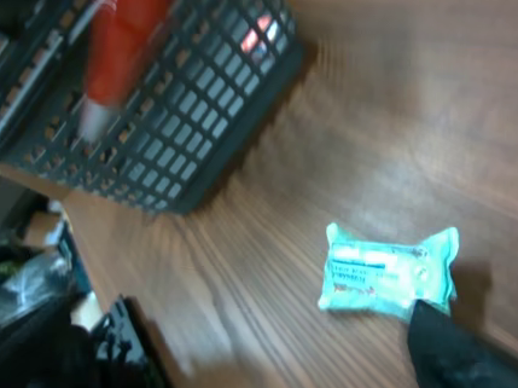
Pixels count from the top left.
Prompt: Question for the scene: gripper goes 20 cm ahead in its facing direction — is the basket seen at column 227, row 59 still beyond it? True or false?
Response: True.

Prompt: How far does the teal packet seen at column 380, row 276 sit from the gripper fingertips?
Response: 25.6 cm.

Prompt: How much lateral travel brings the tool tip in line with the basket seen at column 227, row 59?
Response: It comes to 1.7 cm to the left.

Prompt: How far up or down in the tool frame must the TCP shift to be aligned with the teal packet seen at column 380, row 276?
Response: Go 13.7 cm down.

